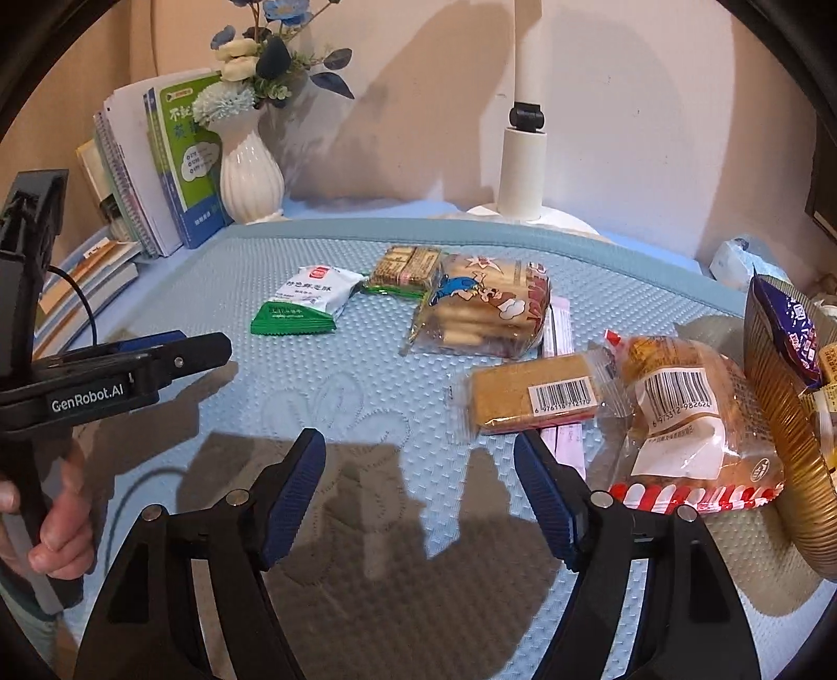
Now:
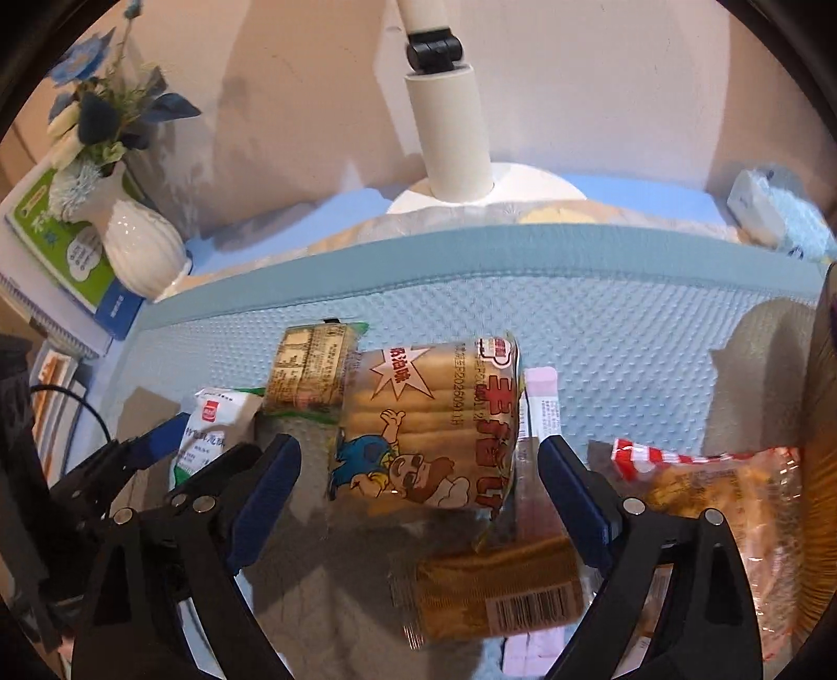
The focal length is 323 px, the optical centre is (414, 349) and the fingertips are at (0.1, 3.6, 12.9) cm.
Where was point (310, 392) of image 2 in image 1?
[411, 274]
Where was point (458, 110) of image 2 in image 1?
[532, 158]
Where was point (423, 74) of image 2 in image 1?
[517, 129]
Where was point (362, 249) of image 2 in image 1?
[452, 221]
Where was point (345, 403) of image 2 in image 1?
[445, 269]
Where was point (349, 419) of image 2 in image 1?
[449, 273]
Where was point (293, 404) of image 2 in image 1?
[396, 279]
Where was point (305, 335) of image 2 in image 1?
[409, 249]
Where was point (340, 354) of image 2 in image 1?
[436, 260]
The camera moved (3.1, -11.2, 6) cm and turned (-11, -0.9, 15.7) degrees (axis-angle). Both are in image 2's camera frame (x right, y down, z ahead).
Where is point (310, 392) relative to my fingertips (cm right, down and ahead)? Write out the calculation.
Match in image 1: (411, 274)
Lens distortion: small
Corrected for the turn = (411, 274) rotated by (11, 0.9, -15.7) degrees = (386, 209)
Shift in y = 209 - 392 = -183 px
Pixels from centre = 209 - 349 = -140 px
Depth = (focal length · move down - pixels from centre · move ahead) / shift = (323 · (-11.2) - (-140) · 6) / (-183) = (-3617.6 - (-840)) / (-183) = -2777.6 / (-183) = 15.2 cm
Right of the camera ≈ -5.1 cm
Down from the camera ≈ 2.1 cm
From the fingertips = (right, down, depth) - fingertips = (-5.1, 2.1, 15.2) - (0.1, 3.6, 12.9) = (-5.2, -1.5, 2.3) cm
Between the fingers? no
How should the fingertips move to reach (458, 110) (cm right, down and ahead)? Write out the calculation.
Match in image 1: (532, 158)
Lens distortion: too large to triangulate
Estimated depth ≈ 15.9 cm
Right of the camera ≈ 2.7 cm
Down from the camera ≈ -14.9 cm
From the fingertips = (right, down, depth) - fingertips = (2.7, -14.9, 15.9) - (0.1, 3.6, 12.9) = (2.6, -18.5, 3.0) cm
Between the fingers? no
